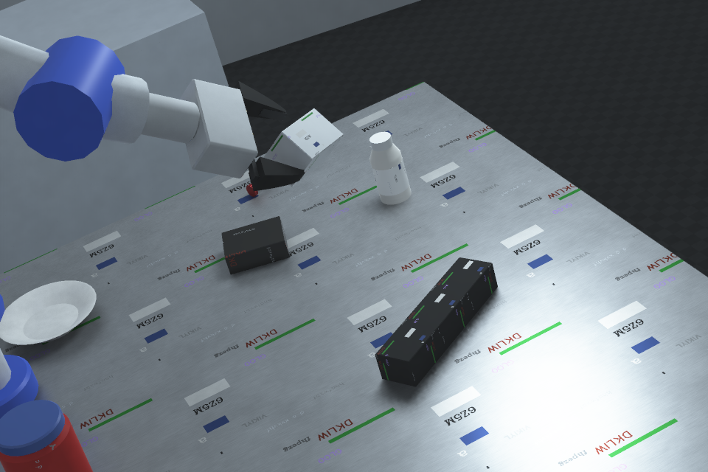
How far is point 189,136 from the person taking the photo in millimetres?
1534

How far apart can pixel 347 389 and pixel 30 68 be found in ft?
1.78

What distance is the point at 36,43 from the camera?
3431 millimetres

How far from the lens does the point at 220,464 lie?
5.478 ft

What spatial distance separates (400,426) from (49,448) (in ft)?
1.27

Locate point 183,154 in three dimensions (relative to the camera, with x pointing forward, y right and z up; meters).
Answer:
(3.472, -0.405, 0.193)

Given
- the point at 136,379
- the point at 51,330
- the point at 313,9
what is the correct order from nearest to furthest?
the point at 136,379 → the point at 51,330 → the point at 313,9

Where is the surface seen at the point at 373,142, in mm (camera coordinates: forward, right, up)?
(2004, 27, 128)

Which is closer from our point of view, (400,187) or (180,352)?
(180,352)

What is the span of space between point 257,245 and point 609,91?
2193 millimetres

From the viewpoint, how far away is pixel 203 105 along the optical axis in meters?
1.54

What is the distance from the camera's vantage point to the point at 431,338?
1.71 meters

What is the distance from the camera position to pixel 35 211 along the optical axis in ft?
11.05

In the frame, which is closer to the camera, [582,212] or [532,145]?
[582,212]

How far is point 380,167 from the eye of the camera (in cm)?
201.2

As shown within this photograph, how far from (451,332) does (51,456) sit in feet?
1.60

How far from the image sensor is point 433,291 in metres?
1.78
